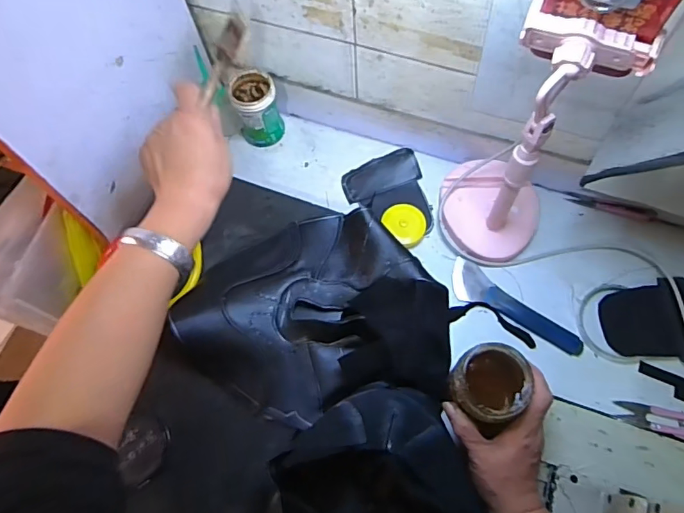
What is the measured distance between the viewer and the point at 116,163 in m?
0.523

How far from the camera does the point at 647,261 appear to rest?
1.681 feet

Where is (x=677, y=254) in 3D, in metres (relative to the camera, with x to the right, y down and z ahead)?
(0.366, -0.002, 0.515)

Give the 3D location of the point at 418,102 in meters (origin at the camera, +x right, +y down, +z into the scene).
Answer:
(0.087, -0.175, 0.556)

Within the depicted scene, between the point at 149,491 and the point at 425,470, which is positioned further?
the point at 149,491

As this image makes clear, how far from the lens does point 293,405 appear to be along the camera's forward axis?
477 millimetres

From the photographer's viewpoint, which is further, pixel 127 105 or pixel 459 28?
pixel 127 105

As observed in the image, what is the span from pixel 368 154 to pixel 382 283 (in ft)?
0.665

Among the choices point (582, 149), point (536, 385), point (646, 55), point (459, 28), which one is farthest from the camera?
point (582, 149)

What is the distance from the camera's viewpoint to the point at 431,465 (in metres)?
0.414

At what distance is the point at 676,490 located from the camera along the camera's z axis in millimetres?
434

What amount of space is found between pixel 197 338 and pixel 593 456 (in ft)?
1.282

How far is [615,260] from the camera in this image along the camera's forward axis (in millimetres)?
524

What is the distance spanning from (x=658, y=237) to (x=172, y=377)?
534 mm

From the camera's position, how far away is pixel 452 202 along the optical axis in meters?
0.551

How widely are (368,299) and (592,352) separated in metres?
0.237

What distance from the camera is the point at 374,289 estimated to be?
47.8cm

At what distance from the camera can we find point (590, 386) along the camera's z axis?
47.9cm

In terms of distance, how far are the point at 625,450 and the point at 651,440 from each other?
2.7 centimetres

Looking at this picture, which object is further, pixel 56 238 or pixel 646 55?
pixel 56 238

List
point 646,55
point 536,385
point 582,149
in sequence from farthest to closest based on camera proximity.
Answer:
1. point 582,149
2. point 536,385
3. point 646,55

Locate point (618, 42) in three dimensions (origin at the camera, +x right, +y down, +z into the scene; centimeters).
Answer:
(18.3, -14.2, 31.6)

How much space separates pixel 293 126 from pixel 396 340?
32.0 cm
